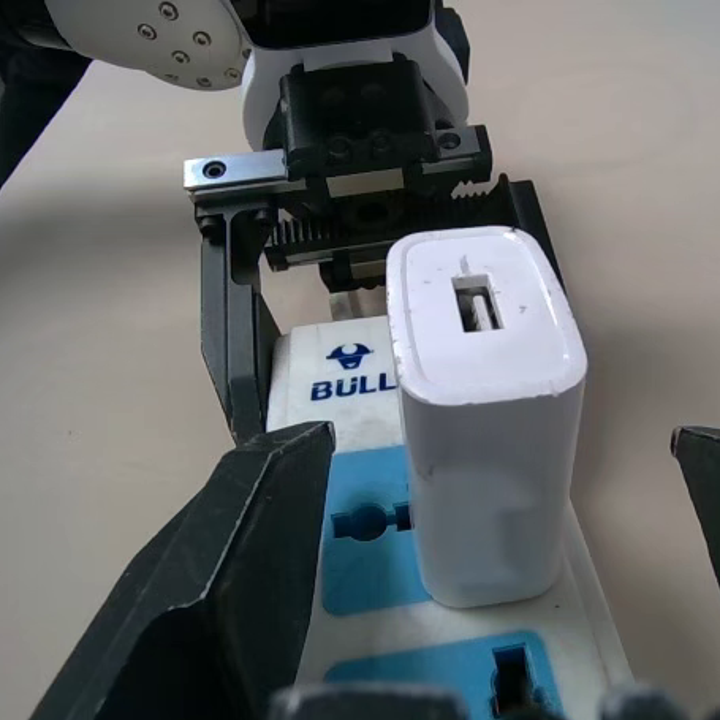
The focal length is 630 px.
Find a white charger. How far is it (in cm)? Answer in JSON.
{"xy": [485, 420], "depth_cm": 8.3}
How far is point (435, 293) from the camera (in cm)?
9.7
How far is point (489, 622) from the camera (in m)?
0.103
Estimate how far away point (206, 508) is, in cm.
6.8
